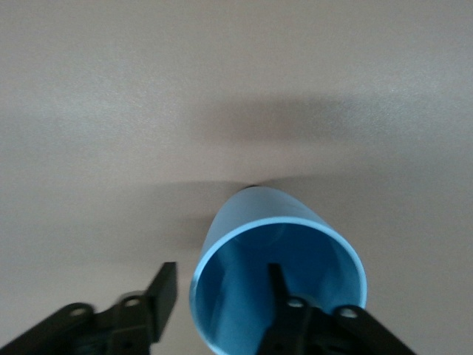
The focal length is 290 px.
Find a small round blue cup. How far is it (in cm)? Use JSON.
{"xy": [233, 251], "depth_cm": 19.8}
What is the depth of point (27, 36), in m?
0.188
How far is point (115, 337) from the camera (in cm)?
9.0
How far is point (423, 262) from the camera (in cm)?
23.9
